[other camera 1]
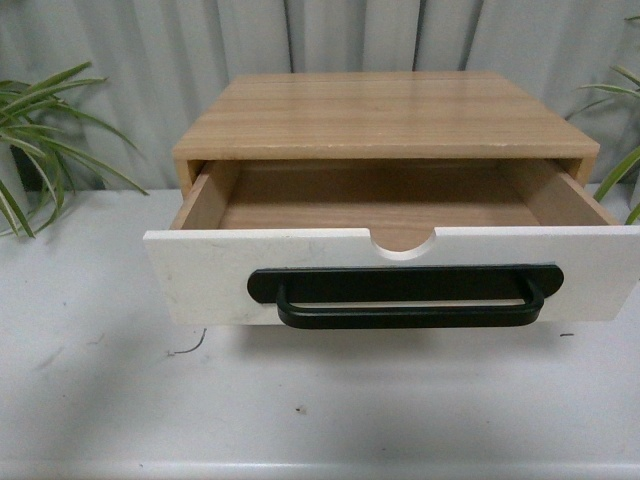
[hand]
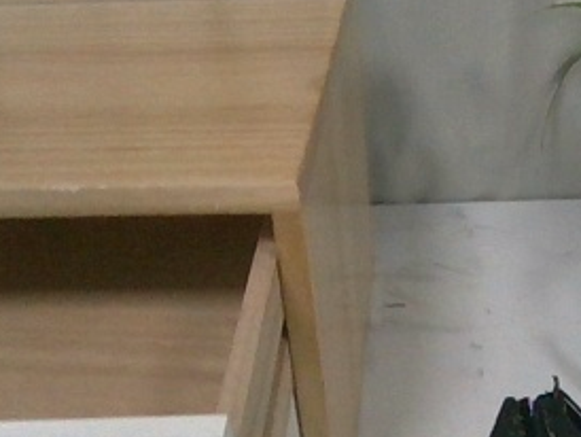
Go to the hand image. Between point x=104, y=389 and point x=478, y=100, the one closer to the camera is point x=104, y=389.
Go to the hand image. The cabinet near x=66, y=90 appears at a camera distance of 39 cm.
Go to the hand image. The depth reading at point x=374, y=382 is 52 cm.
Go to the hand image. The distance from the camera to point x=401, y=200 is 69 cm.
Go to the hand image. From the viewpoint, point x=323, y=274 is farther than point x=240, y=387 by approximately 10 cm.
